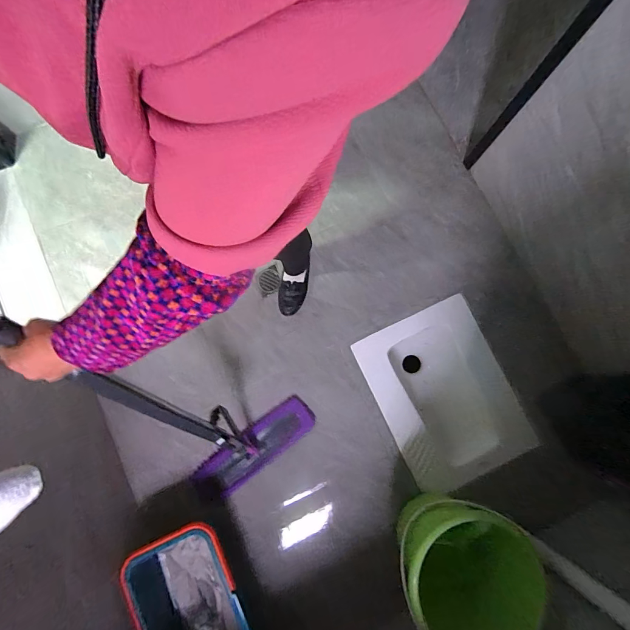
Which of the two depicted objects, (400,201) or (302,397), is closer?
(302,397)

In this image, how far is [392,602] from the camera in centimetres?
97.9

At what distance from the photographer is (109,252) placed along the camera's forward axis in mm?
1292

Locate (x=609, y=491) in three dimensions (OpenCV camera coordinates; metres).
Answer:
(0.875, 0.524, 1.021)

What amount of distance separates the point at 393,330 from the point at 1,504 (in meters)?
1.067

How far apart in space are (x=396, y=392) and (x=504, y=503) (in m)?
0.547

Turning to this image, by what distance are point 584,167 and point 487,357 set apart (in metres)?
0.626

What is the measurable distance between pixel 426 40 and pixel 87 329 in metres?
0.398

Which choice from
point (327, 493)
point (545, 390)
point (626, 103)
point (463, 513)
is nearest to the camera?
point (626, 103)

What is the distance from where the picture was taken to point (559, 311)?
117.7 centimetres

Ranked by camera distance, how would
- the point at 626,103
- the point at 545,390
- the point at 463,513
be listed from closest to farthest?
the point at 626,103 → the point at 463,513 → the point at 545,390

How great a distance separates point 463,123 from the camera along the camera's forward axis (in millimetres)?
1356

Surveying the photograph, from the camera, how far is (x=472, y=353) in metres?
1.232

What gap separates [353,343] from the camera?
48.20 inches

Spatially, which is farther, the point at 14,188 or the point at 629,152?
the point at 14,188

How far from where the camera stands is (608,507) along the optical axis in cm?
101.1

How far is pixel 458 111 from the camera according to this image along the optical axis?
1.362m

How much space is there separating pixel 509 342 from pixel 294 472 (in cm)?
86.3

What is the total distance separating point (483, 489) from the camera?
126.5 cm

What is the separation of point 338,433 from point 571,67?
120.9 centimetres

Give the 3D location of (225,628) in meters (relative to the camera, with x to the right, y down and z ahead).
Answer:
(-0.263, 0.919, 1.007)

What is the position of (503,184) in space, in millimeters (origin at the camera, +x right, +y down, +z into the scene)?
(647, -448, 1182)
